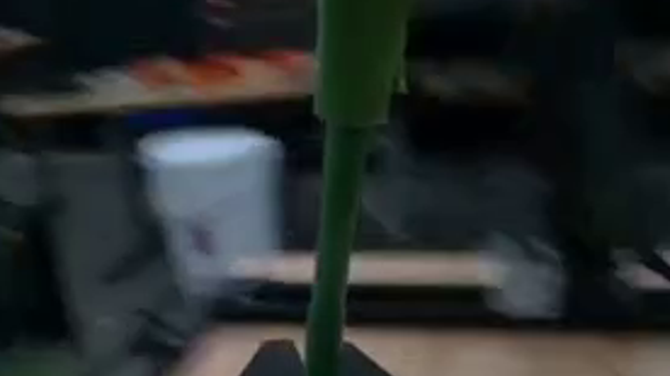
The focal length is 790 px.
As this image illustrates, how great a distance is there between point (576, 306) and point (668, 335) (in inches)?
3.14

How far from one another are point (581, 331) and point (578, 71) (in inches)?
21.57

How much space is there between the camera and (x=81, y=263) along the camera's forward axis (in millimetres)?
3579

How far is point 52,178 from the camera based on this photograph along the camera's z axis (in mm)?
4251

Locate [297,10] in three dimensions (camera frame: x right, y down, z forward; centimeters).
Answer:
(-18.7, -82.0, 373.6)

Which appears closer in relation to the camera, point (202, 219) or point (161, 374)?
point (161, 374)

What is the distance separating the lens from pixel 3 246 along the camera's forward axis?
95.80 inches

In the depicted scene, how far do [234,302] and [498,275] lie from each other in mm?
280

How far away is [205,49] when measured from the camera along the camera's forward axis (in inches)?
151.97

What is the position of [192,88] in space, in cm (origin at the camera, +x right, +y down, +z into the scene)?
(-57.8, -39.8, 316.2)

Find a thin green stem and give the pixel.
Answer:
(324,350)

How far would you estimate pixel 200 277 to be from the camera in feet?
9.64

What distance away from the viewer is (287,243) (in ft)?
11.52

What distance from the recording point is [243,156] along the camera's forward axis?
106.81 inches

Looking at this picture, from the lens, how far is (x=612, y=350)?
2.307 ft

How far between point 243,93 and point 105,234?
1.35 metres

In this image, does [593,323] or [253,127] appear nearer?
[593,323]

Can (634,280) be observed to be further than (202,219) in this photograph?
No
